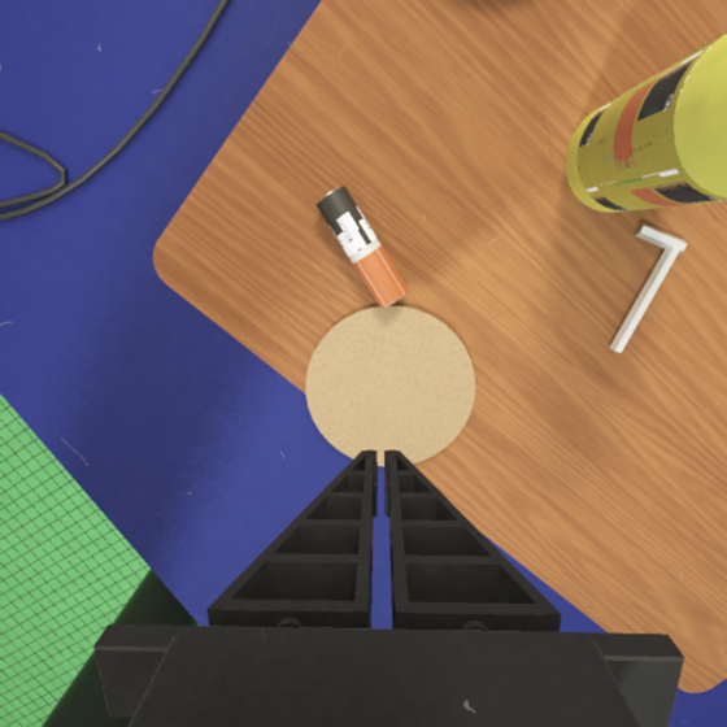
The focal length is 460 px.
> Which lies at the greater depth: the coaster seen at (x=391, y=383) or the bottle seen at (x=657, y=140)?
The coaster
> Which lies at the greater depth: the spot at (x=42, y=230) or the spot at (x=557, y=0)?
The spot at (x=42, y=230)
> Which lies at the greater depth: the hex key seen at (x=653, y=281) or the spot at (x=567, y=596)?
The spot at (x=567, y=596)
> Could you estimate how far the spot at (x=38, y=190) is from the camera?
0.254 metres
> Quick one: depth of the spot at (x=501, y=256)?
0.255 metres
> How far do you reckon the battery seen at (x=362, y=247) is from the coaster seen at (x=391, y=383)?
0.082 metres
